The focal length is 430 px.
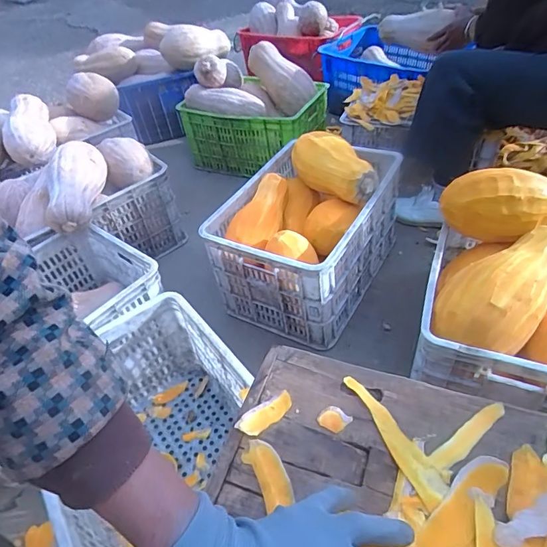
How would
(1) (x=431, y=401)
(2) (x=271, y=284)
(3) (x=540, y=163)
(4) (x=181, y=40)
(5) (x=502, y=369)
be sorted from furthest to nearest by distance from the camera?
(4) (x=181, y=40)
(3) (x=540, y=163)
(2) (x=271, y=284)
(5) (x=502, y=369)
(1) (x=431, y=401)

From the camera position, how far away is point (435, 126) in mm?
1230

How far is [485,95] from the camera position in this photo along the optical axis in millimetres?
1095

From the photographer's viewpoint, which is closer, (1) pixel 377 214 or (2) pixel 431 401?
(2) pixel 431 401

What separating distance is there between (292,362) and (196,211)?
136.5 cm

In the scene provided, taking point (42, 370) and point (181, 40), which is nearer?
point (42, 370)

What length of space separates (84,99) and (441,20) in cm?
124.2

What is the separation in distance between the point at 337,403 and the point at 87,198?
0.890m

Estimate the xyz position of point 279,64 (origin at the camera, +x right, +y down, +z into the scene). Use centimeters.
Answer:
(2.2, -79.9, 163.6)

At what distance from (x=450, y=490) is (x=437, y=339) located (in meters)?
0.343

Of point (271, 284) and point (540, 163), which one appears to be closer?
point (271, 284)

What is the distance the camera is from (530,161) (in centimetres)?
142.3

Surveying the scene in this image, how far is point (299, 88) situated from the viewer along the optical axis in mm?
1650

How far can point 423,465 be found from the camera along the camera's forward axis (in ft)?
1.500

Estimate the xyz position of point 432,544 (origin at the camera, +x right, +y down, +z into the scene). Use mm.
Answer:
(151, 258, 407)

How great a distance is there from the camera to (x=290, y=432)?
1.638 ft

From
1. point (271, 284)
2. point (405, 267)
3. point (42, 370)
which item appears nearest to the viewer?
point (42, 370)

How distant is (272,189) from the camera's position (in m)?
1.142

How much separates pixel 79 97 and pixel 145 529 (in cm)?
160.2

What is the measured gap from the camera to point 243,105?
155.6cm

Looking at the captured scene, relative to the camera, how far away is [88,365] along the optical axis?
0.267 meters

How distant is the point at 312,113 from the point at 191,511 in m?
1.537

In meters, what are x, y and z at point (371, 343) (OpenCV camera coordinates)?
(0.256, 0.183, 1.117)
